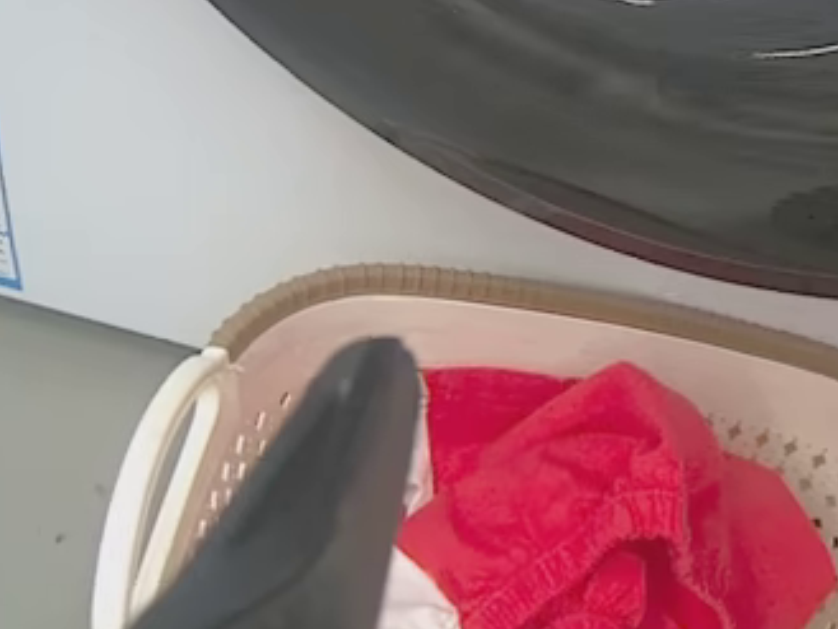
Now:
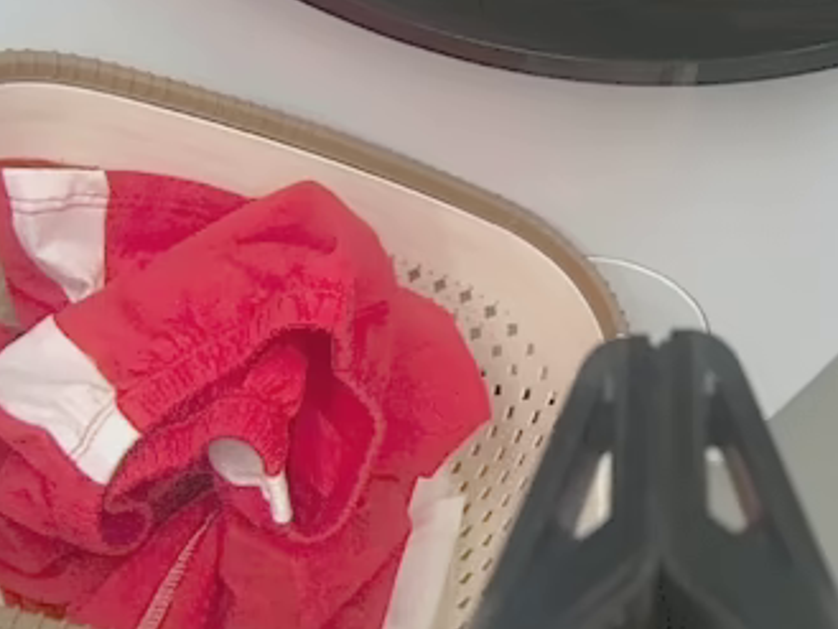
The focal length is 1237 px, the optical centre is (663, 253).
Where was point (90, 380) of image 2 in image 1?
[433, 602]
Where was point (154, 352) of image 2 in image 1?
[491, 569]
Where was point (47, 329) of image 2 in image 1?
[385, 551]
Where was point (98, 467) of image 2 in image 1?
out of view
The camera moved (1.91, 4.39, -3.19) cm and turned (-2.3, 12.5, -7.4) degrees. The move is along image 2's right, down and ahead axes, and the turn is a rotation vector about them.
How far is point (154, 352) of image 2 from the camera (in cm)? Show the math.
Match in image 1: (491, 569)
Lens distortion: small
With the camera's turn undone = (491, 569) rotated by (2.3, -12.5, 7.4) degrees = (167, 490)
Shift in y = 490 - 352 = 138 px
Pixels from centre = 490 - 253 = 237 px
Depth = (focal length * move down - pixels from centre * move ahead) / shift = (1237 * 4.39 - 237 * (-3.19)) / 138 = (5430.43 - (-756.03)) / 138 = 6186.46 / 138 = 44.8 cm
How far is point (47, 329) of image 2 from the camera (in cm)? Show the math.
Match in image 1: (385, 551)
Lens distortion: small
With the camera's turn undone = (385, 551) rotated by (2.3, -12.5, 7.4) degrees = (49, 462)
Shift in y = 462 - 329 = 133 px
Pixels from centre = 462 - 253 = 209 px
Depth = (focal length * move down - pixels from centre * move ahead) / shift = (1237 * 4.39 - 209 * (-3.19)) / 133 = (5430.43 - (-666.71)) / 133 = 6097.14 / 133 = 45.8 cm
